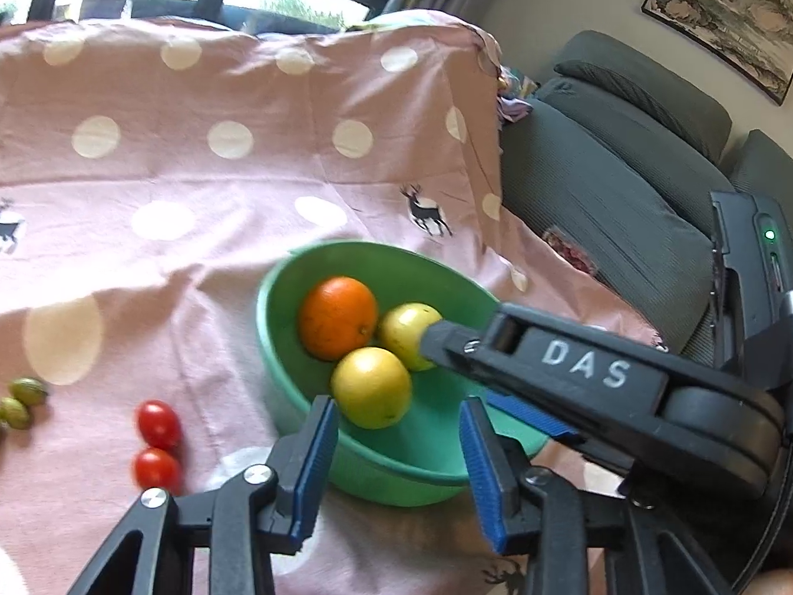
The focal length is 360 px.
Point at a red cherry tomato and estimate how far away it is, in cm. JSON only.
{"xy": [158, 423], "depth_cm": 16.0}
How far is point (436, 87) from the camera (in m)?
0.538
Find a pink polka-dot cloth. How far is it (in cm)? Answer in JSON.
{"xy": [122, 176], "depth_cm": 30.3}
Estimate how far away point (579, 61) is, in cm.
74.2
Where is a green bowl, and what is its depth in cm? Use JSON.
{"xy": [400, 469], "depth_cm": 14.6}
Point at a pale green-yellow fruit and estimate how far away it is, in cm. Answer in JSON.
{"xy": [370, 386], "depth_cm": 21.6}
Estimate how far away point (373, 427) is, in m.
0.220
